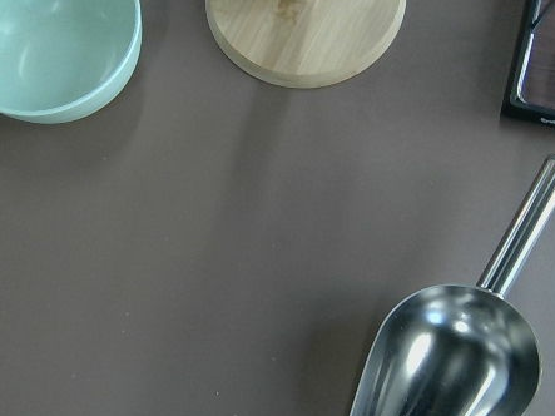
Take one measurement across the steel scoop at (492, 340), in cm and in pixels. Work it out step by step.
Physical size ≈ 8.2 cm
Edges: (414, 295), (540, 368)
Size in pixels = √((540 - 414)² + (368 - 295)²) = 146 px
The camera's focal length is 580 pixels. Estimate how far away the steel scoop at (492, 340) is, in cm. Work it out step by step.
Depth = focal length · physical size / size in pixels = 580 · 8.2 / 146 = 32.6 cm
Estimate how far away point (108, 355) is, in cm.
39.2
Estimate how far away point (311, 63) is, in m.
0.418
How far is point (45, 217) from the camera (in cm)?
41.4
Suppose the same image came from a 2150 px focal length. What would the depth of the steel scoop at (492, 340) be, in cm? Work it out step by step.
Depth = focal length · physical size / size in pixels = 2150 · 8.2 / 146 = 120.8 cm
